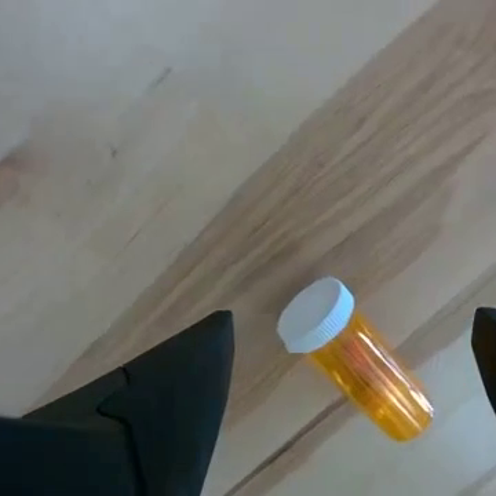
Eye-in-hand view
1. How far must I push the gripper forward so the fingertips line up with the small orange medicine bottle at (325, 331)?
Around 2.4 centimetres.
2. How much do the fingers need to go left or right to get in line with the small orange medicine bottle?
Left by 0.6 centimetres.
